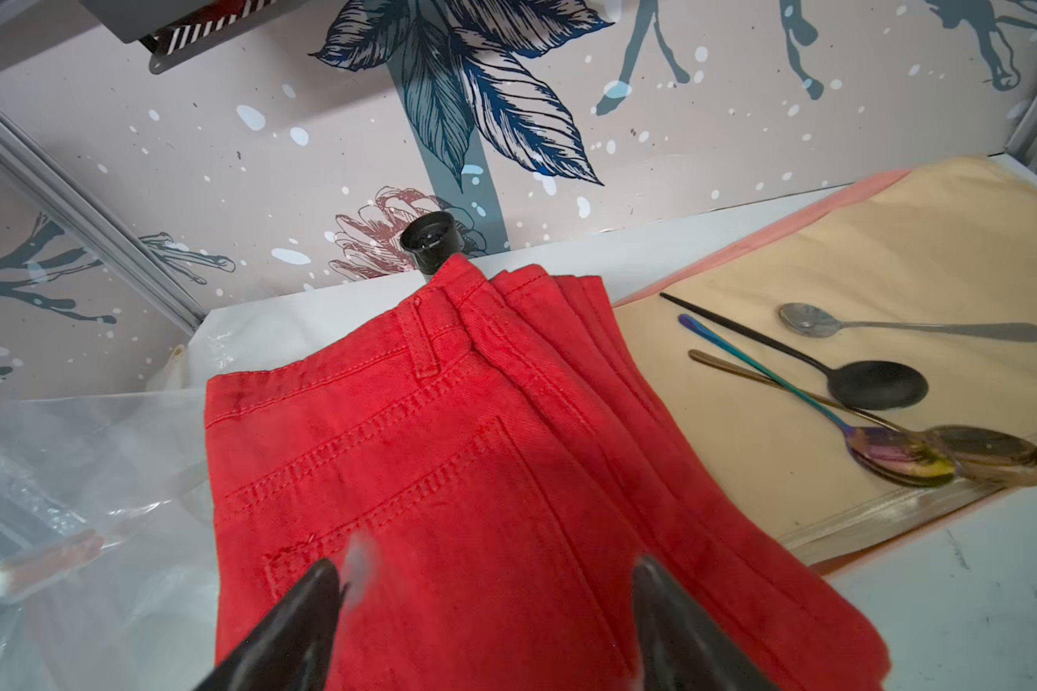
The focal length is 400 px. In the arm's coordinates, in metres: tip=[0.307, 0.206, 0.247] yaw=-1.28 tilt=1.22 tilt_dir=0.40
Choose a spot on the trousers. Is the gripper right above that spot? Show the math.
Trousers: at (463, 478)
Going straight down, the gripper lands at: (534, 630)
Error right in the picture ≈ -0.029 m
Error up in the picture ≈ 0.058 m
Picture right, in the arm's axes = (cos(yaw), sin(yaw)) = (cos(-1.28), sin(-1.28)) = (0.287, -0.958)
Picture up, in the arm's axes = (-sin(yaw), cos(yaw)) = (0.958, 0.287)
Move = error right * picture right + error up * picture up = -0.029 * (0.287, -0.958) + 0.058 * (0.958, 0.287) = (0.047, 0.044) m
New position = tip + move = (0.307, 0.206) + (0.047, 0.044) = (0.354, 0.250) m
Distance to move = sqrt(0.047^2 + 0.044^2) = 0.064 m
Lined up (within 0.02 m)? 0.064 >= 0.02, so no
